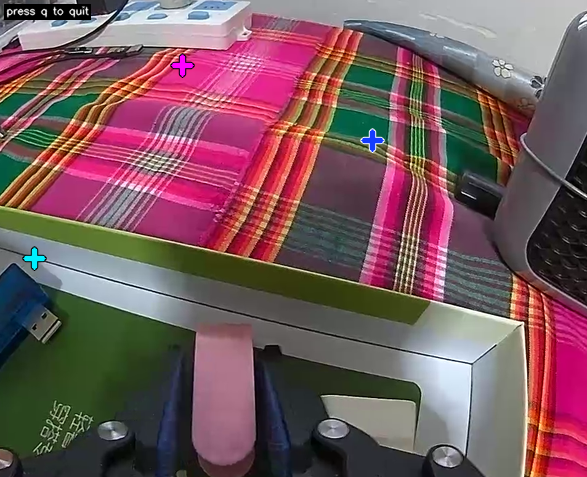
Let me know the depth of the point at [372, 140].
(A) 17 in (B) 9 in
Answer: (B) 9 in
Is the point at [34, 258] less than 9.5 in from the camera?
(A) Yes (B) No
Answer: (A) Yes
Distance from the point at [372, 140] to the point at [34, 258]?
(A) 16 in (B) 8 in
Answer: (B) 8 in
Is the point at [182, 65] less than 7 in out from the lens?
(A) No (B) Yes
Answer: (A) No
